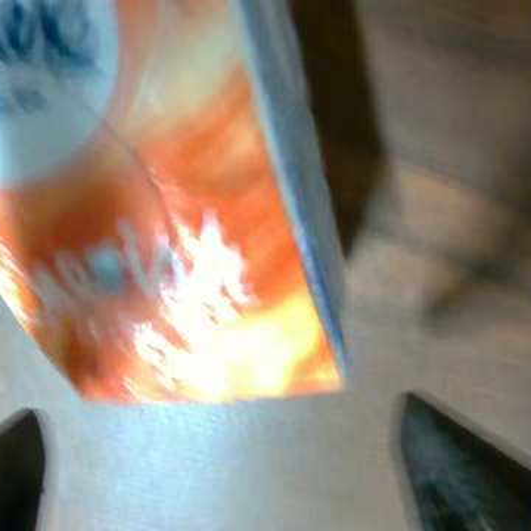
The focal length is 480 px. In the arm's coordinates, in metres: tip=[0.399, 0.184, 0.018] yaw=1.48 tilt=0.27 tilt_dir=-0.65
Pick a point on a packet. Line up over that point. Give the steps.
Packet: pixel (89, 124)
Going straight down, the gripper lands at: (224, 341)
Gap right in the picture ≈ -0.012 m
Gap up in the picture ≈ 0.066 m
Picture right, in the arm's axes = (cos(yaw), sin(yaw)) = (cos(1.48), sin(1.48)) = (0.091, 0.996)
Picture up, in the arm's axes = (-sin(yaw), cos(yaw)) = (-0.996, 0.091)
Move = gap right × picture right + gap up × picture up = -0.012 × (0.091, 0.996) + 0.066 × (-0.996, 0.091) = (-0.067, -0.006) m
Target = tip + move = (0.399, 0.184) + (-0.067, -0.006) = (0.332, 0.178) m
Distance to move = √((-0.067)² + (-0.006)²) = 0.067 m
Lined up to begin with (within 0.02 m)? 0.067 ≥ 0.02, so no
